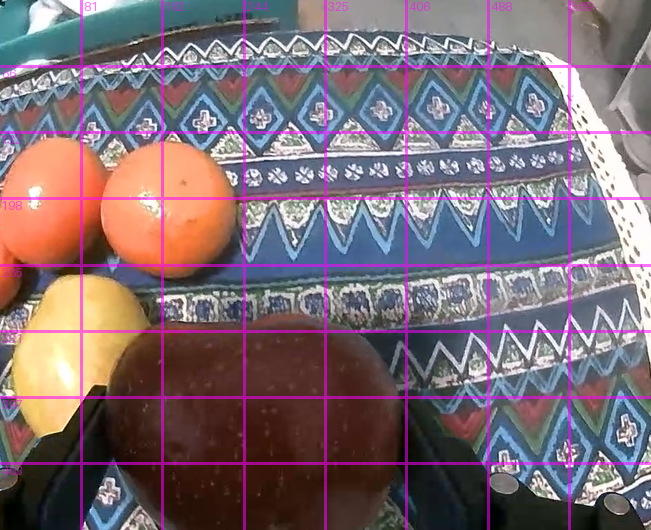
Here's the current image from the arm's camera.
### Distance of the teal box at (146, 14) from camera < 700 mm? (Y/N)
Y

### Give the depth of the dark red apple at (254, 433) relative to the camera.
74 mm

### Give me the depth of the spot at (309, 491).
77 mm

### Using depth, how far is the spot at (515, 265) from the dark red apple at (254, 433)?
182 mm

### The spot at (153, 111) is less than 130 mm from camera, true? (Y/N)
N

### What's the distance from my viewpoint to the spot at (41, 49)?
336 mm

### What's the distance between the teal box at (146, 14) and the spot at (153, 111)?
196 mm

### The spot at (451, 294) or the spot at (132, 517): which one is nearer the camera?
the spot at (132, 517)

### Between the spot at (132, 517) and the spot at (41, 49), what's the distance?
440 mm

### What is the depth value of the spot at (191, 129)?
243 mm

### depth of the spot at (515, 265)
213 mm

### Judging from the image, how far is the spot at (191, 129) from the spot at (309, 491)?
224 mm

